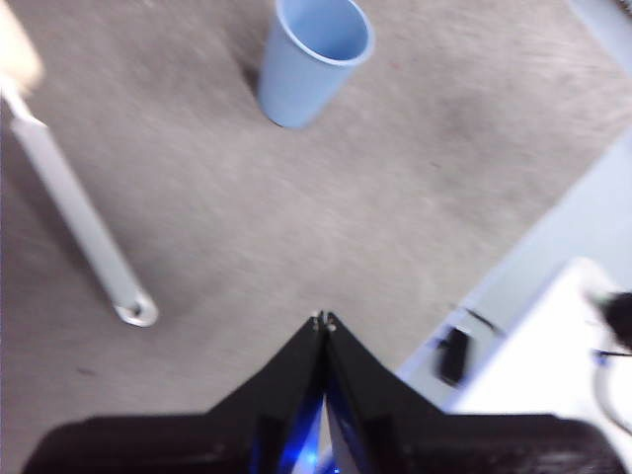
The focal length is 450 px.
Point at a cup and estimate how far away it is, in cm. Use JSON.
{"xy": [319, 39], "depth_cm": 41.8}
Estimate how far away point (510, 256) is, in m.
0.50
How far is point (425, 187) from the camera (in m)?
0.49
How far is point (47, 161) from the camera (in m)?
0.32
